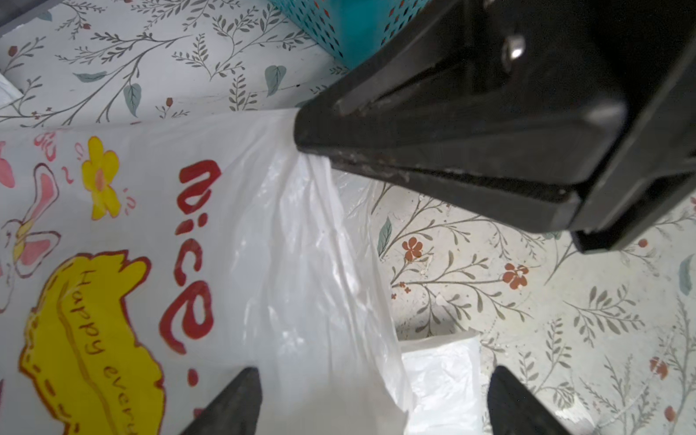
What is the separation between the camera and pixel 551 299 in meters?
0.198

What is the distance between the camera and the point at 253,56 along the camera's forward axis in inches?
10.67

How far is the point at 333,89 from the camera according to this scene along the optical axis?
3.69 inches

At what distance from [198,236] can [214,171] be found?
0.024 m

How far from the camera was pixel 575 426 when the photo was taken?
0.577 ft

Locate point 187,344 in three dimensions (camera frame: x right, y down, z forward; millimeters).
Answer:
(-57, 42, 111)

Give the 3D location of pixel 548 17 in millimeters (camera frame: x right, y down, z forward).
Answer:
(41, -38, 57)

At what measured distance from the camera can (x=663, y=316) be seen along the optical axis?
0.624 feet

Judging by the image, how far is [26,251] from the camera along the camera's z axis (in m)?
0.158

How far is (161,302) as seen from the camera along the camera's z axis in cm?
11.7

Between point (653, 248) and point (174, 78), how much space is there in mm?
406

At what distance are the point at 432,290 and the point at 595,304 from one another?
11.6 cm

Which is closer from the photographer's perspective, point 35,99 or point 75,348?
point 75,348

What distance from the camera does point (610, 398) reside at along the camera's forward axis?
0.587 ft

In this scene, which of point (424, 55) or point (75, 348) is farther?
point (75, 348)

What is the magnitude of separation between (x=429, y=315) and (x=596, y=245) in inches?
5.06

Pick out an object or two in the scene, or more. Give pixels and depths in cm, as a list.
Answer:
- floral-patterned bench [590,316]: 19.3 cm

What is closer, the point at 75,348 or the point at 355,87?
the point at 355,87
